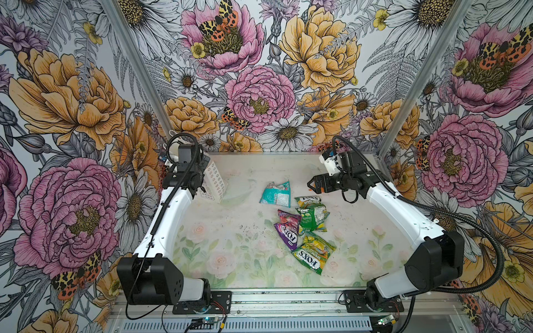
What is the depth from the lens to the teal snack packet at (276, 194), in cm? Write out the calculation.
Opposite edges: (261, 194), (291, 194)
True size ≈ 14.4 cm
Size in the image = 291 − 261 = 30 px
Focal length ≈ 210 px
Depth = focal length × true size ÷ size in the image = 210 × 14.4 ÷ 30 = 100.8 cm
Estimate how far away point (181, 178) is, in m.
0.551
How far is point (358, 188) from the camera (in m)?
0.594
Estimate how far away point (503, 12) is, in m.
0.612
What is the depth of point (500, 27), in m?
0.624
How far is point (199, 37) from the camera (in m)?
0.815
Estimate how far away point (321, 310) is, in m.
0.746
